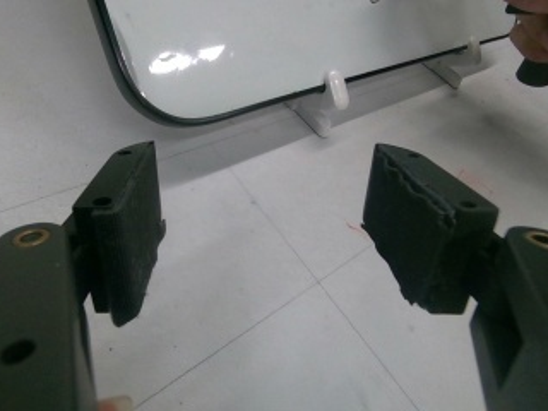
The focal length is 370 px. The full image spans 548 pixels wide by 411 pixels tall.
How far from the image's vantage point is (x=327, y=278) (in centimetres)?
17.6

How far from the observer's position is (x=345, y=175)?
8.76 inches

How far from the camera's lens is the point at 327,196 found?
20.8 cm

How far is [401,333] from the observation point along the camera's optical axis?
172 millimetres

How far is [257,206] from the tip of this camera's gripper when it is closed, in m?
0.08

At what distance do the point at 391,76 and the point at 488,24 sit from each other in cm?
10.8

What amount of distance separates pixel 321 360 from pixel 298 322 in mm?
17

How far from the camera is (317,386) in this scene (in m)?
0.14

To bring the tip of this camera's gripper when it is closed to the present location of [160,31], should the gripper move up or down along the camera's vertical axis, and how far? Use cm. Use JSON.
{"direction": "up", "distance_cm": 6.8}

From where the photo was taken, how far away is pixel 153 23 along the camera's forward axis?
0.489 feet

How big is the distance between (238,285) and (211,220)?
0.03 m

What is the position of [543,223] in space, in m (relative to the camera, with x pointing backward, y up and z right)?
(-0.260, -0.012, 0.177)

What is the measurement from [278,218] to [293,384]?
7.7 centimetres

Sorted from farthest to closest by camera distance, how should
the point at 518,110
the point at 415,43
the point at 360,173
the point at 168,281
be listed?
the point at 518,110, the point at 415,43, the point at 360,173, the point at 168,281

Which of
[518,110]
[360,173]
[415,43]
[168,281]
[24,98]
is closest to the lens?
[168,281]

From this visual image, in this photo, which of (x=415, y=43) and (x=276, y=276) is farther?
(x=415, y=43)

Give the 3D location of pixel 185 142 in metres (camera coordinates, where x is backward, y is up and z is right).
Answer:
(-0.196, 0.033, -0.047)

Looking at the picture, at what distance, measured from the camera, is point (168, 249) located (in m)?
0.16

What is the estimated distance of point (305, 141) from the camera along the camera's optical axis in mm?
229

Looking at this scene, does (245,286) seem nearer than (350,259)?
Yes

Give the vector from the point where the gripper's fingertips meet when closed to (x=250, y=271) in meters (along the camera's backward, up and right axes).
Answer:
(-0.057, -0.034, -0.006)

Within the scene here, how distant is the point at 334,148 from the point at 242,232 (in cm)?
9.2

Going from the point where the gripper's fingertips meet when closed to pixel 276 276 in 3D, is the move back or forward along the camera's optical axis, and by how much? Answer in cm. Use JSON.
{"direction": "forward", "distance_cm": 6.0}

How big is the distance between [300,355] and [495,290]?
0.299 ft

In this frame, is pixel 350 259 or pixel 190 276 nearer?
pixel 190 276

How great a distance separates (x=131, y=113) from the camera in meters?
0.20

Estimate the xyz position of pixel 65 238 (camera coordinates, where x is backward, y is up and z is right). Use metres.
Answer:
(-0.073, -0.007, -0.043)
